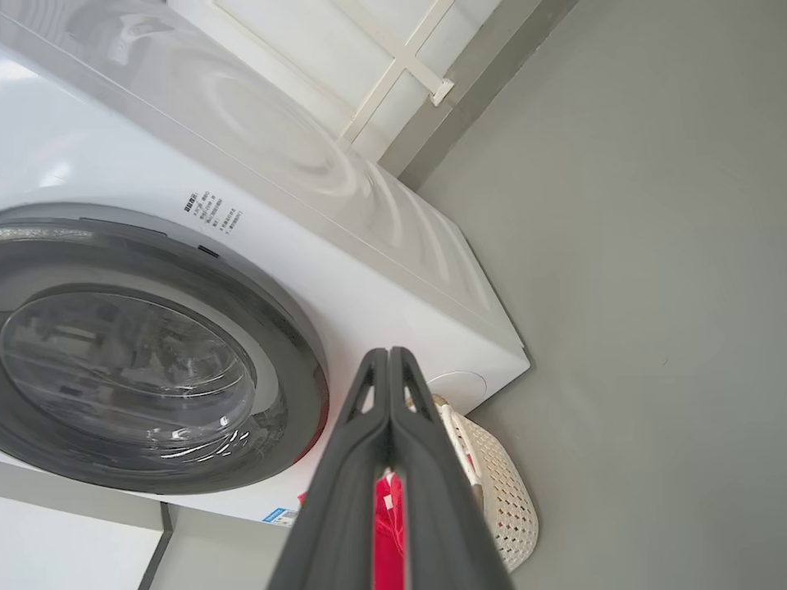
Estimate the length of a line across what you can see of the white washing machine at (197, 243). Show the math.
Real size ≈ 71.9 cm
Opposite edges: (166, 499), (221, 48)
Size in pixels = √((221 - 166)² + (499 - 48)²) = 454 px
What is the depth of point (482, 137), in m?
1.047
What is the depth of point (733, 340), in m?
0.410
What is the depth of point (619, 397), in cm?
48.6
